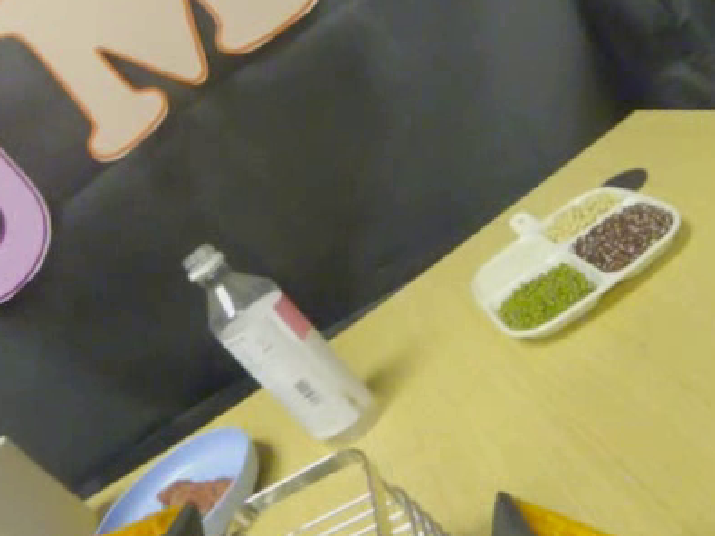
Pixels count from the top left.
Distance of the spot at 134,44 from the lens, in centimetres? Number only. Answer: 64.1
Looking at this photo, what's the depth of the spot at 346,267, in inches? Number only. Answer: 29.0
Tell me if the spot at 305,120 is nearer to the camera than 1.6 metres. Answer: yes
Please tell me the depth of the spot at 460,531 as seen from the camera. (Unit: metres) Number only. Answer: 0.281
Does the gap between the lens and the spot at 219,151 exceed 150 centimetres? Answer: no
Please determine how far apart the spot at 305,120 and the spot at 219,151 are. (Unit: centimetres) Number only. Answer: 11.0
